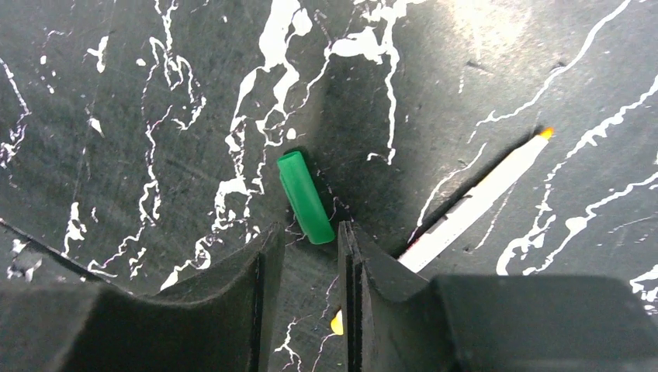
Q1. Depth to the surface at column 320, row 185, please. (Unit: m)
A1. 0.150 m

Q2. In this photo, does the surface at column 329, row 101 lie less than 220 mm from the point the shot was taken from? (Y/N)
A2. Y

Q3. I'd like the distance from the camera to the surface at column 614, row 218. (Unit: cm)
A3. 13.1 cm

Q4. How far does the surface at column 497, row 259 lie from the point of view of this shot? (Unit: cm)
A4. 14.8 cm

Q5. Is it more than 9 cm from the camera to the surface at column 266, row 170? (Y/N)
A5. Y

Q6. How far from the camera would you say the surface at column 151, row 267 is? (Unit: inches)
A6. 7.5 in

